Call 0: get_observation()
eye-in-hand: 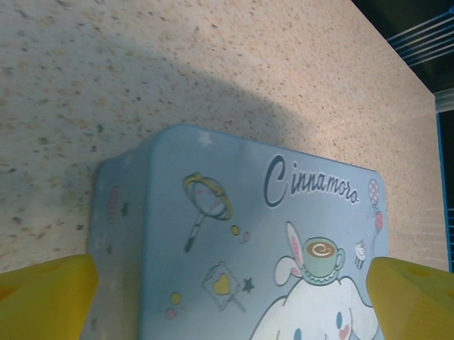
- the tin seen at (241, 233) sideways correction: right 0.4 centimeters
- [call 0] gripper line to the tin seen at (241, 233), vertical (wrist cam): up 0.5 centimeters
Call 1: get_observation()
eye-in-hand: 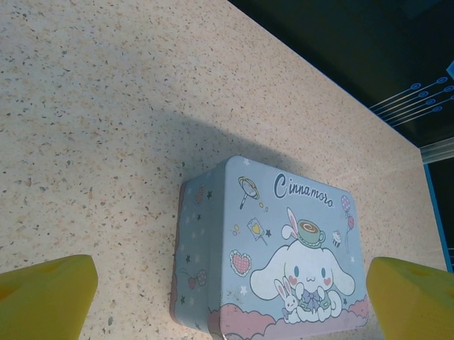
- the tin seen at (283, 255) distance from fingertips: 13.0 centimeters
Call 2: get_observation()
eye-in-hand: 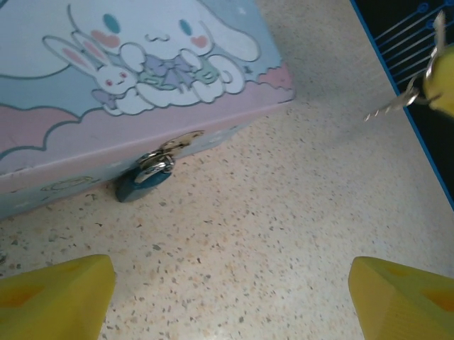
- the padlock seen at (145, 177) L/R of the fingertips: left
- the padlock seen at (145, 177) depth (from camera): 13.4 centimeters
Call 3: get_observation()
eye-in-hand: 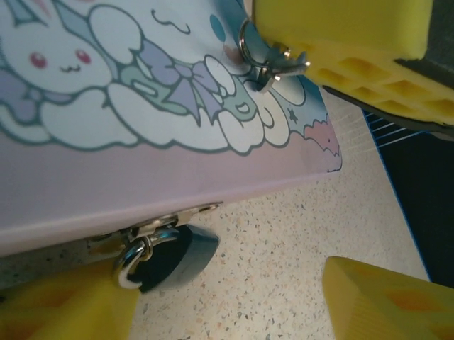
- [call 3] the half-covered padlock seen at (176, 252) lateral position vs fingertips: left 1.9 centimeters
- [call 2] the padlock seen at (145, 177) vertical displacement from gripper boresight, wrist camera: up 0.8 centimeters
